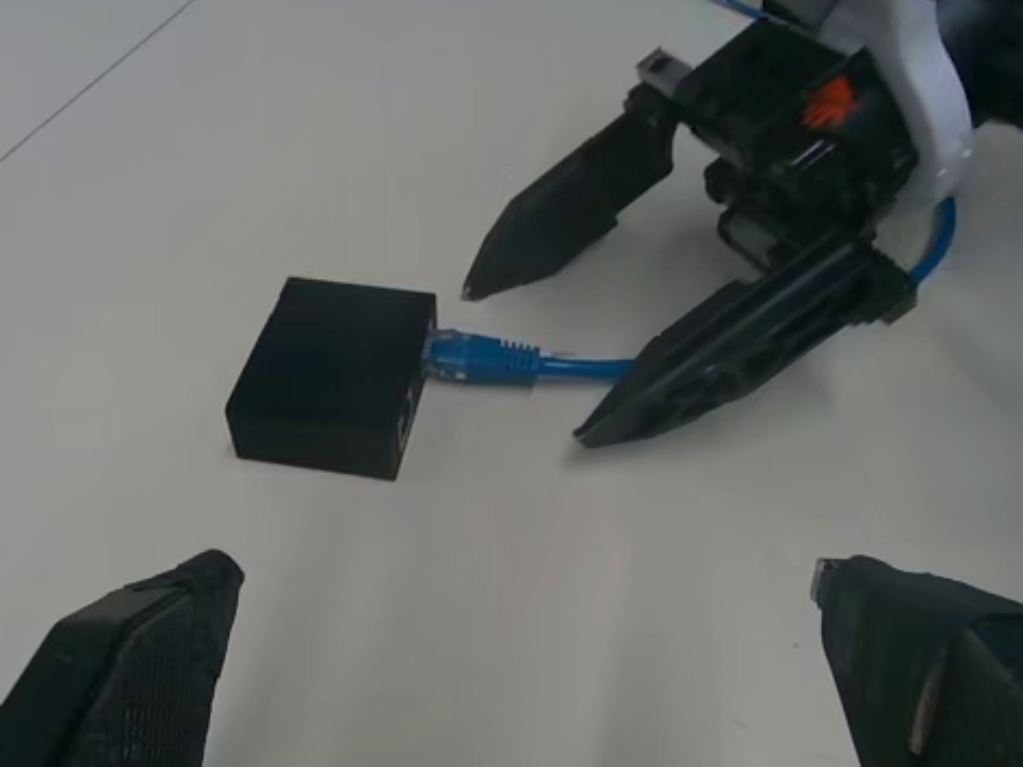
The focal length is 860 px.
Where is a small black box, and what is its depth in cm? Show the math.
Pixel: (326, 399)
Endpoints: (248, 362), (422, 389)
Apparent size = √((422 - 248)² + (389 - 362)²) = 176 px
True size ≈ 4.6 cm
Distance from the camera = focal length · true size / apparent size = 860 · 4.6 / 176 = 22.5 cm
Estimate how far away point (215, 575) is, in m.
0.10
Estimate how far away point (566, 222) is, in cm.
25.8
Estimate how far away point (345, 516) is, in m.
0.21
